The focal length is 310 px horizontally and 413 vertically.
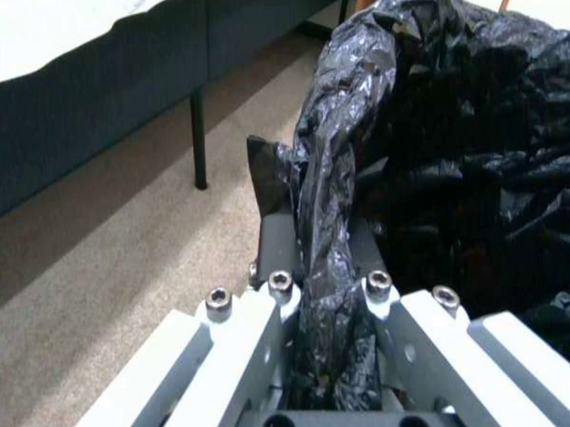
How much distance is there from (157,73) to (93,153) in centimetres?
12.0

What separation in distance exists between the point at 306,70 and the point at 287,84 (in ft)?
0.478

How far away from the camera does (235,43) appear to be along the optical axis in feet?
1.930

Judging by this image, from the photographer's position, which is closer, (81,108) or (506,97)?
(506,97)

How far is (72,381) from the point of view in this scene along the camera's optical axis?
394 millimetres

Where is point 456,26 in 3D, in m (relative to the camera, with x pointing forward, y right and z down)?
(0.147, 0.082, -0.068)

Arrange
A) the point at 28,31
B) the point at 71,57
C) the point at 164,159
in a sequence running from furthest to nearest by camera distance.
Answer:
the point at 164,159 → the point at 71,57 → the point at 28,31

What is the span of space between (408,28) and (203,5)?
42.0 cm

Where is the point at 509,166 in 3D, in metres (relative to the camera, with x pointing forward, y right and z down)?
(0.172, 0.124, -0.020)

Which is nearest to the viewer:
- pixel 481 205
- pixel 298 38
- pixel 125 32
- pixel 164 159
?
pixel 481 205

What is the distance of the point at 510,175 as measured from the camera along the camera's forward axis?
172 mm

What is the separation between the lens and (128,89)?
15.39 inches

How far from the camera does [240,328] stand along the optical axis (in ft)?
0.280

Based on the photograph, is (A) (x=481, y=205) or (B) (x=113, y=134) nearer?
(A) (x=481, y=205)

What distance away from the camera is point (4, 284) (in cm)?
45.4

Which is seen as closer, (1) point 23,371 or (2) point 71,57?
(2) point 71,57

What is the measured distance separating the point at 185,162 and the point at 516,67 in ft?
2.130

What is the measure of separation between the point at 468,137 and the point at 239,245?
468mm

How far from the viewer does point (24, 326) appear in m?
0.424

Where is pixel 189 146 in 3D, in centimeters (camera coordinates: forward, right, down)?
(74.3, -23.2, -12.2)

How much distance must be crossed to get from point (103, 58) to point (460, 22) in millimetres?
354

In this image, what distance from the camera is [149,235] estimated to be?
56.2cm

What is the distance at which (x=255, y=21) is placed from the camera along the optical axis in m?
0.628
